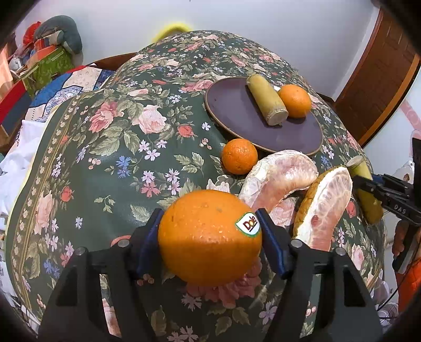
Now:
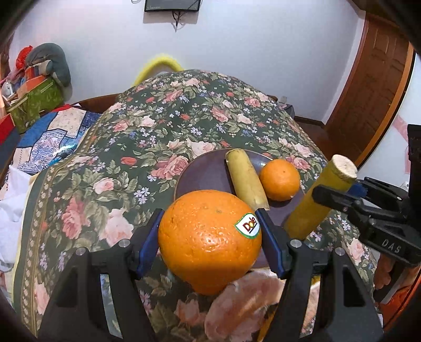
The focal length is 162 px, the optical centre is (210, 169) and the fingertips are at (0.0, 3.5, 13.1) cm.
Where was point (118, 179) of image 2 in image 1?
[152, 88]
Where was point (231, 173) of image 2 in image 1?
[253, 89]
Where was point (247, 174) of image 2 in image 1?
[267, 89]
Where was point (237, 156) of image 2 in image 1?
[258, 78]
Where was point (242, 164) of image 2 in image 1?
[262, 83]
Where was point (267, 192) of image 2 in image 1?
[286, 104]
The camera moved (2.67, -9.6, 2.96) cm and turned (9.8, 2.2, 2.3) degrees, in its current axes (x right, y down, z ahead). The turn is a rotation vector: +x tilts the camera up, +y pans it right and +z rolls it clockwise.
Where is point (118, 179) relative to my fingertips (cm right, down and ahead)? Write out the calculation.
Same point in image 1: (152, 88)
Lens distortion: too large to triangulate
Depth ≈ 20.3 cm
Right of the camera ≈ -13.1 cm
Down from the camera ≈ 1.3 cm
From the fingertips = (right, down, depth) − fingertips = (-13.1, 1.3, 20.3) − (0.0, 3.5, 13.1) = (-13.1, -2.2, 7.2) cm
Would closing now pinch that exact spot? no
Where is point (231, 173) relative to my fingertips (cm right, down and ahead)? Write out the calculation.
Same point in image 1: (253, 89)
Lens distortion: too large to triangulate
Depth ≈ 22.8 cm
Right of the camera = (x − centre x) × depth ÷ focal length = (231 − 210) × 22.8 ÷ 162 = 3.0 cm
Down from the camera = (y − centre y) × depth ÷ focal length = (173 − 169) × 22.8 ÷ 162 = 0.6 cm
From the fingertips = (right, down, depth) − fingertips = (3.0, 0.6, 22.8) − (0.0, 3.5, 13.1) = (3.0, -2.9, 9.7) cm
Would closing now pinch that exact spot? no
